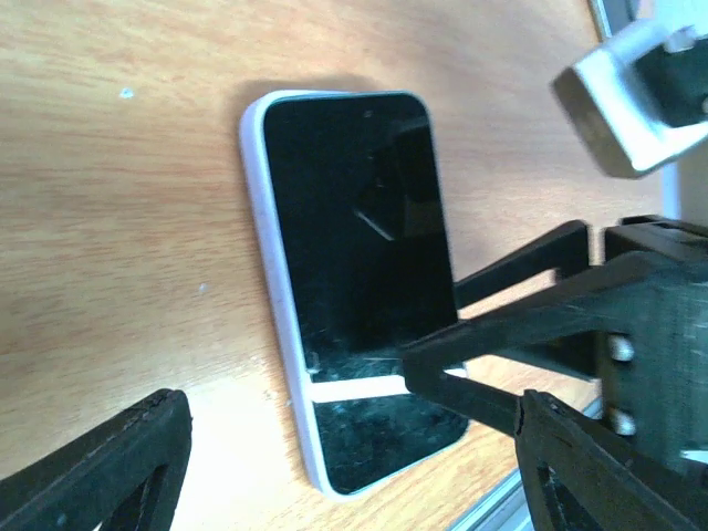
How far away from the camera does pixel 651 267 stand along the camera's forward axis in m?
0.10

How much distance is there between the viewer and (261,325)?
0.15 metres

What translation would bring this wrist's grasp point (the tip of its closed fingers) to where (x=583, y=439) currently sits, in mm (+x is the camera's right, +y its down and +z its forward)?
(37, -5, -25)

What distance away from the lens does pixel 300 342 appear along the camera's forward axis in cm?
15.0

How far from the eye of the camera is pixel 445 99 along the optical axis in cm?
23.0

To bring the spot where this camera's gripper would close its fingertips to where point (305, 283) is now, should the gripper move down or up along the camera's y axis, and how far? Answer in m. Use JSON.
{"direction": "up", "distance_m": 0.026}

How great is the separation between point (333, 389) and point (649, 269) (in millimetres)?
106

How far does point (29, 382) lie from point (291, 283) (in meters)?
0.08

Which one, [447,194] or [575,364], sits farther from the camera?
[447,194]

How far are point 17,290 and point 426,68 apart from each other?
19.7cm

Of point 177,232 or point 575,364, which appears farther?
point 575,364

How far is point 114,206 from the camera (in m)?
0.12

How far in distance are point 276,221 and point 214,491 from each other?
0.295 ft

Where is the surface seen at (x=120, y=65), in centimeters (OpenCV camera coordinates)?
(-6.6, -5.6, 12.2)

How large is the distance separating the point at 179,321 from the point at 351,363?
0.06 m

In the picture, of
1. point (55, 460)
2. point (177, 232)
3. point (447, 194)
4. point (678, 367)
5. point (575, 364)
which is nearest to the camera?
point (55, 460)

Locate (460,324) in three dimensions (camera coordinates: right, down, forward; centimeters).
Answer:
(3.4, 1.9, 13.4)

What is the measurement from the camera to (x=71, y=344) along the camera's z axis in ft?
0.37

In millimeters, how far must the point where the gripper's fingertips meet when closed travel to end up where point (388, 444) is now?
91

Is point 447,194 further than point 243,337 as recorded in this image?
Yes

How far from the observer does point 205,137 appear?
13.9 cm

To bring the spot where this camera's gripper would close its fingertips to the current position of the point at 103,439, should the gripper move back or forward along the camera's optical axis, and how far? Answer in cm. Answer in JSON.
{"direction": "back", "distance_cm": 2.6}

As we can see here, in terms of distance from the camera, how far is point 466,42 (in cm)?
24.6

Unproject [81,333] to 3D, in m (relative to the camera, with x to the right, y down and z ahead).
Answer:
(-0.072, 0.019, 0.115)

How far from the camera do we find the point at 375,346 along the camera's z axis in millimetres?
170

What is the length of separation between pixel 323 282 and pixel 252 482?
0.07 m

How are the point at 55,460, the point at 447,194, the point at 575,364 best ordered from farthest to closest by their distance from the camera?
the point at 447,194, the point at 575,364, the point at 55,460
